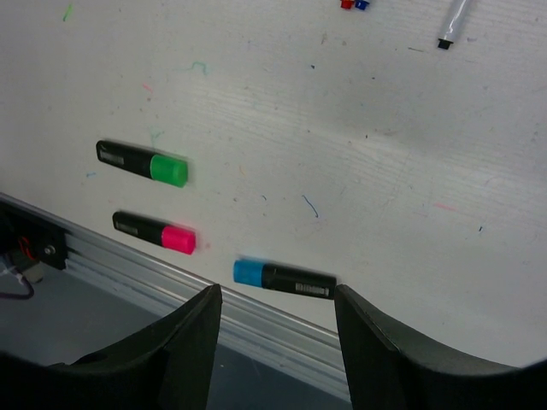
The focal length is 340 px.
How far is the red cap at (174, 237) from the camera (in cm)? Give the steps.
Real size: about 3.7 cm
Edge pixels: (162, 234), (195, 244)
Apparent size = sqrt((195 - 162)^2 + (244 - 234)^2) = 34 px
Distance = focal length * real size / apparent size = 340 * 3.7 / 34 = 37.0 cm
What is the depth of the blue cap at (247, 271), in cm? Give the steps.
Real size: about 2.4 cm
Edge pixels: (246, 284), (249, 261)
Apparent size = sqrt((249 - 246)^2 + (284 - 261)^2) = 23 px
Distance = focal length * real size / apparent size = 340 * 2.4 / 23 = 35.5 cm
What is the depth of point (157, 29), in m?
0.28
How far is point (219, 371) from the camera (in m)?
0.45
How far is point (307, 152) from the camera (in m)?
0.28
